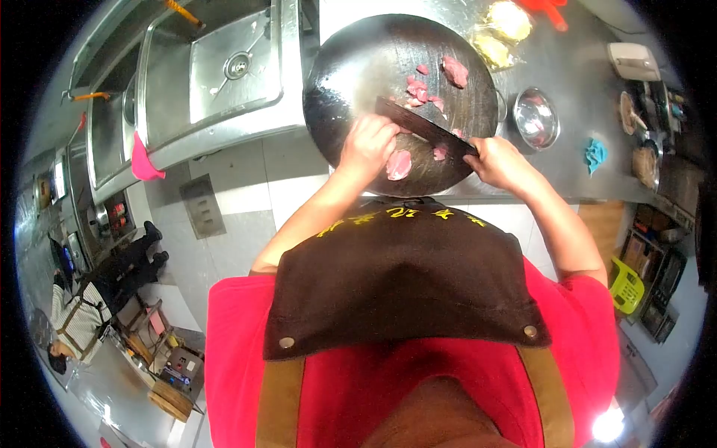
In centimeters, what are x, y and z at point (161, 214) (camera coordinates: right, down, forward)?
(-155.5, -15.6, 124.1)

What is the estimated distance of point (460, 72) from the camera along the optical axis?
0.308 m

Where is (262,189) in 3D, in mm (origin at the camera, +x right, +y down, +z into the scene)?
(-608, -265, 1252)

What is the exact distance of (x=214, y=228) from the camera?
1332 mm

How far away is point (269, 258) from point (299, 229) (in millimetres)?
59

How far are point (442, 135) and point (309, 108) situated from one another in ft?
0.807

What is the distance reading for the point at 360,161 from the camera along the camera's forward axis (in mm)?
341

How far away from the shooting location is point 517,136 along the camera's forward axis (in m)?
0.421

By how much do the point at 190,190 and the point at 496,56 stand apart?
173.0 centimetres

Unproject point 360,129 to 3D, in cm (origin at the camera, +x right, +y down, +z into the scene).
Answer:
(-0.6, -16.5, 33.4)

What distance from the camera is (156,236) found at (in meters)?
1.283

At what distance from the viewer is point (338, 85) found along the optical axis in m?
0.340

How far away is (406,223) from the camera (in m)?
0.234

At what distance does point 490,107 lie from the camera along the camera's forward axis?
354 mm

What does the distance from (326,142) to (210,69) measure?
2.136 feet

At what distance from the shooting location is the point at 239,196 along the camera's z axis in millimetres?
1246

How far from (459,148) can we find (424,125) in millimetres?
81
